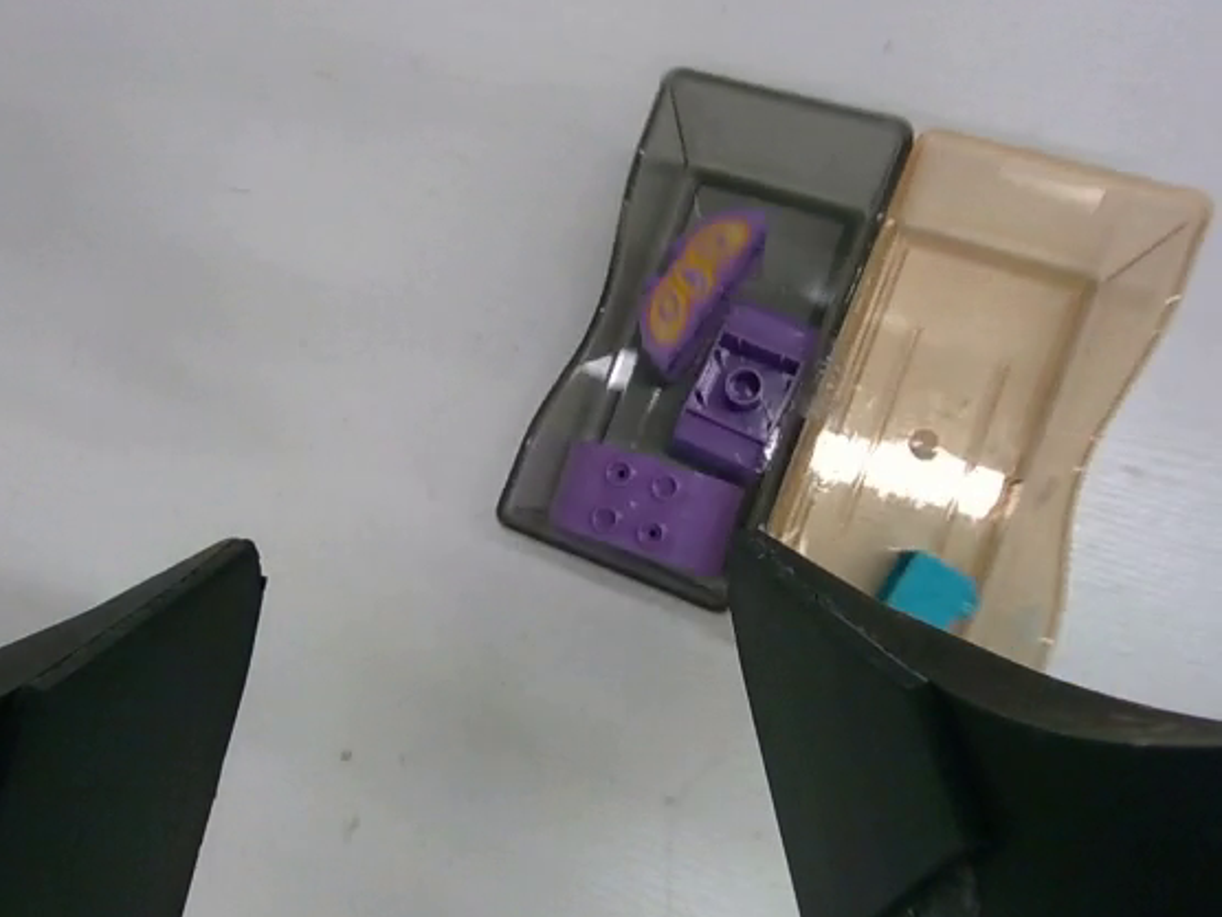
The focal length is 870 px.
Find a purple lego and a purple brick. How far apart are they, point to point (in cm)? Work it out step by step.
Purple lego: at (647, 506), depth ≈ 29.1 cm
Purple brick: at (735, 407), depth ≈ 30.9 cm
Gap in the image plane ≈ 4.8 cm
Depth gap = 30.9 - 29.1 = 1.8 cm
Total distance = sqrt(gap in the image plane^2 + depth gap^2) = sqrt(4.8^2 + 1.8^2) = 5.1 cm
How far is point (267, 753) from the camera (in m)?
0.361
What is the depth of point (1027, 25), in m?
0.321
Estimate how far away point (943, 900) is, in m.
0.074
